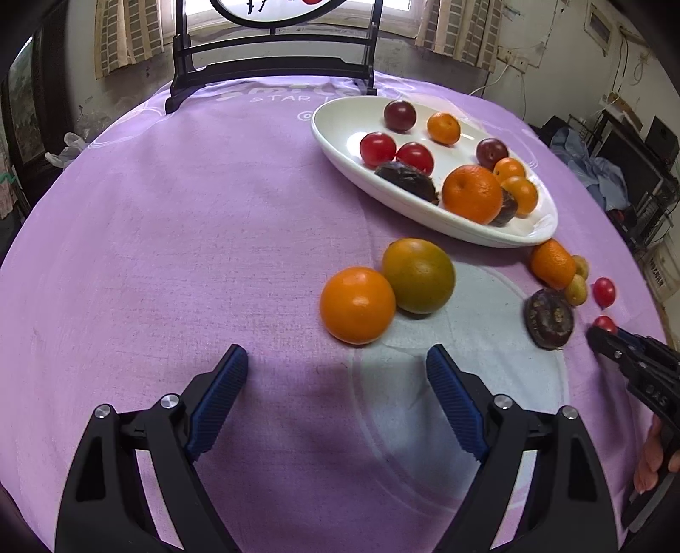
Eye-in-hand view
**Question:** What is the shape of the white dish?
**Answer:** The white dish is oval.

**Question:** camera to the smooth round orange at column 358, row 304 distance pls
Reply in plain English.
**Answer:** Around 109 millimeters.

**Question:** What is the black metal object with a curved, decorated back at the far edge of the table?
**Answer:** A chair.

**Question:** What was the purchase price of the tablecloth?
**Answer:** The photo cannot show that.

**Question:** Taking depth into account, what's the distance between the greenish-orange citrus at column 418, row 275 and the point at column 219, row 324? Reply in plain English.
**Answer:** About 102 millimeters apart.

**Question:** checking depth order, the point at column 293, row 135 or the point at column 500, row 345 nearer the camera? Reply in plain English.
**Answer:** The closer one is the point at column 500, row 345.

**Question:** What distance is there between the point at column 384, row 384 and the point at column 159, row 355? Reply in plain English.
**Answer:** 115 millimeters or so.

